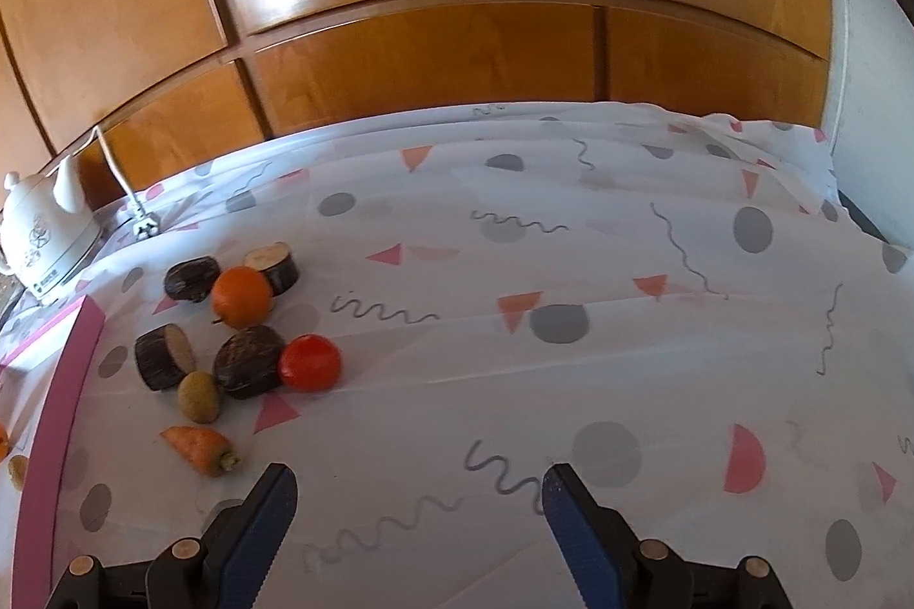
### If the robot shifts sideways to the camera's left, does it go away from or toward the red tomato at pixel (310, 361)?
a) toward
b) away from
a

### For the patterned cloth at pixel (654, 300) to come late in a sideways sweep across the picture, which side should the sweep start on, right or left?
a) left
b) right
a

### Which half of the photo would a careless crop have to discard to lose the red tomato at pixel (310, 361), left or right?
a) right
b) left
b

